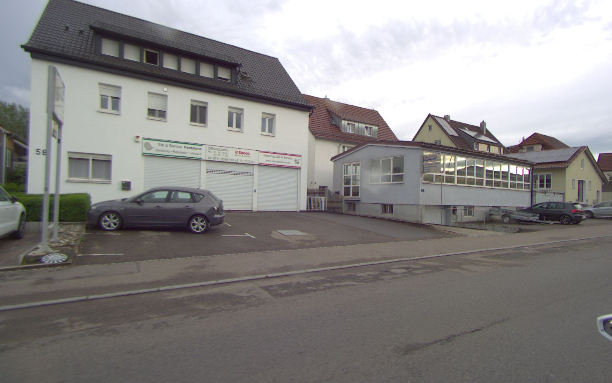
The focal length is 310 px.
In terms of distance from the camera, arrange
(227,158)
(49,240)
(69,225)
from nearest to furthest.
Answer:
(49,240), (69,225), (227,158)

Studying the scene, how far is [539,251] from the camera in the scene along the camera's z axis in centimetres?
917

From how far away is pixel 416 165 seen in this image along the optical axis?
1929 cm

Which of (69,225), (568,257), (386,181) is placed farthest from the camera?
(386,181)

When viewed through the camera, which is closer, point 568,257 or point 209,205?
point 568,257

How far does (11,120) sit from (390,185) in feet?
206

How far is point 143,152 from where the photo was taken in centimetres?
1618

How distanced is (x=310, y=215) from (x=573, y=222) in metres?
15.8

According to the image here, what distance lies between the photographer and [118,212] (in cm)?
998

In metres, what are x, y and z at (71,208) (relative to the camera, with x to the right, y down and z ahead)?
(-7.96, 0.48, 10.54)

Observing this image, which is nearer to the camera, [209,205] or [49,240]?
[49,240]

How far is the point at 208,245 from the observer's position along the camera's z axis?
8.64 metres

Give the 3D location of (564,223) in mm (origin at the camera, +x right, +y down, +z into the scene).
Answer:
(14779, 1657, 18118)

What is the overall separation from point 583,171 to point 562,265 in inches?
1284

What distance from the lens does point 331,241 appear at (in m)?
10.0

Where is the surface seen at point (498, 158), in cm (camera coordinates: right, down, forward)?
(1445, -258, 2384)

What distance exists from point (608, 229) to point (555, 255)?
39.7 ft

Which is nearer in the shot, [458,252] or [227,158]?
[458,252]

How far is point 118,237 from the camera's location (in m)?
8.75

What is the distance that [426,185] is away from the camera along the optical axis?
19.6 metres

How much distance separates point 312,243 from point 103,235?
19.8 feet

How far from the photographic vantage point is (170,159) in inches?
664

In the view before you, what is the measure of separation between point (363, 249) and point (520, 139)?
53.7 meters
